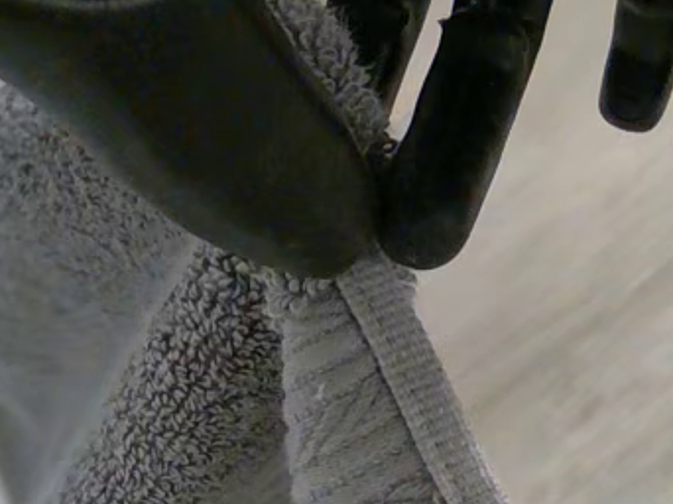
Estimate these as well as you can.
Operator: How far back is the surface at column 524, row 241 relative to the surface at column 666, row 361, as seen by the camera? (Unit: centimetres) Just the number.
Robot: 10.1
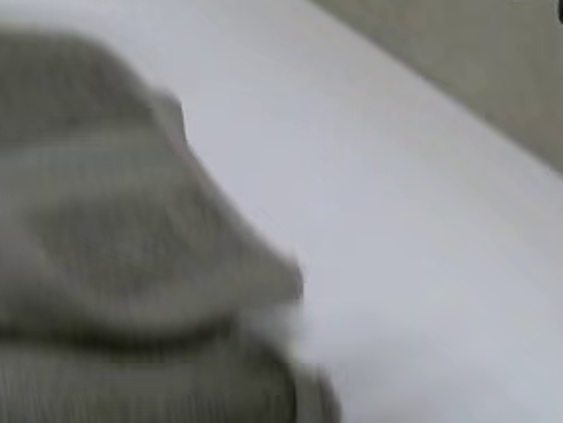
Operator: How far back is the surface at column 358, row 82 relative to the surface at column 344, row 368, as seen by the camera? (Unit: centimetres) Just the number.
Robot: 32.4
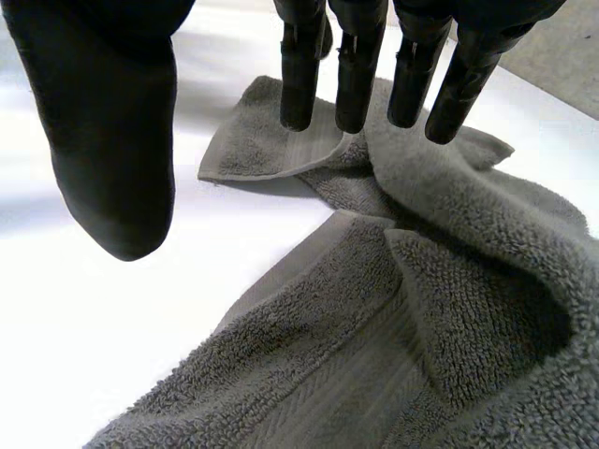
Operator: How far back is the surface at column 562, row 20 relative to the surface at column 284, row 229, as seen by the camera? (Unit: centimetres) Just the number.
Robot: 37.2
